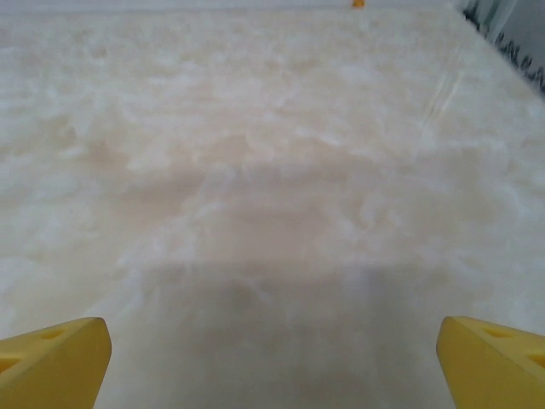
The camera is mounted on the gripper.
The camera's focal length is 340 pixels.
- camera-to-spot at (172,336) distance (cm): 15.2
- farther-by the spot at (479,261) vs the spot at (521,371) (cm): 11.3
- lens-to-spot at (1,161) distance (cm): 21.8
- less depth (the spot at (485,343) vs the spot at (77,185)): spot at (485,343)
